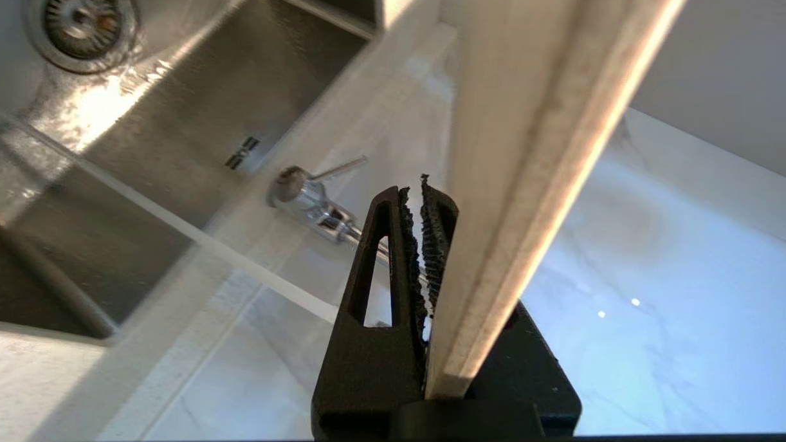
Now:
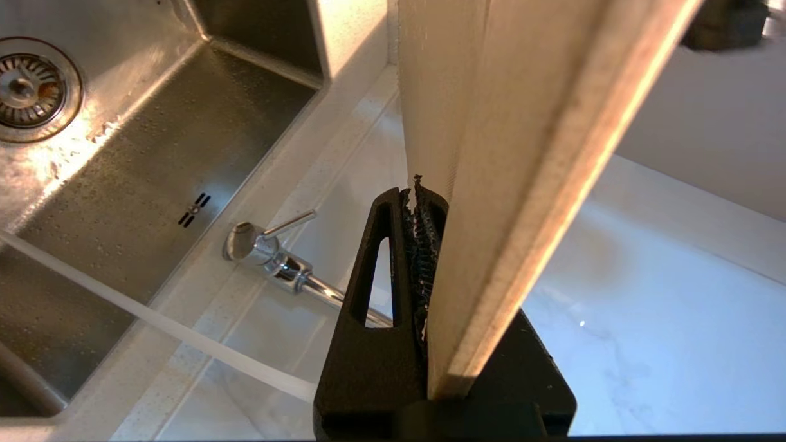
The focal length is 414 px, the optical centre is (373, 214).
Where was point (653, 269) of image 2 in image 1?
[708, 248]
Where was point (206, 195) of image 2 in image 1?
[254, 139]
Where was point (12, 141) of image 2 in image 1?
[71, 71]
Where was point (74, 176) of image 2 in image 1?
[126, 112]
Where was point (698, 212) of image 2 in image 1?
[762, 193]
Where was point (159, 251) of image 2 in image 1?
[206, 191]
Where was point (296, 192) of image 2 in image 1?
[340, 145]
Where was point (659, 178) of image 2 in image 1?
[722, 155]
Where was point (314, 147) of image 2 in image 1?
[361, 100]
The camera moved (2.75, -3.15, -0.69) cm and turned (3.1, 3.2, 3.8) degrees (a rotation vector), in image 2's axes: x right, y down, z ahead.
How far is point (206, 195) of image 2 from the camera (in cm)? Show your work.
Same point in image 1: (254, 139)
Lens distortion: small
With the camera's turn undone = (254, 139) rotated by (-3.1, -3.2, -3.8) degrees = (226, 170)
Disparity in y = 170 - 195 = -25 px
Pixels from centre = 170 - 214 = -44 px
Depth = (focal length * move down - pixels from centre * move ahead) / disparity = (414 * (-3.15) - (-44) * (-0.69)) / (-25) = (-1304.1 - 30.36) / (-25) = -1334.46 / (-25) = 53.4 cm
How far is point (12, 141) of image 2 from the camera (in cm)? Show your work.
Same point in image 1: (71, 71)
Lens distortion: small
With the camera's turn undone = (71, 71) rotated by (-3.1, -3.2, -3.8) degrees = (31, 111)
Disparity in y = 111 - 141 = -30 px
Pixels from centre = 111 - 214 = -103 px
Depth = (focal length * move down - pixels from centre * move ahead) / disparity = (414 * (-3.15) - (-103) * (-0.69)) / (-30) = (-1304.1 - 71.07) / (-30) = -1375.17 / (-30) = 45.8 cm
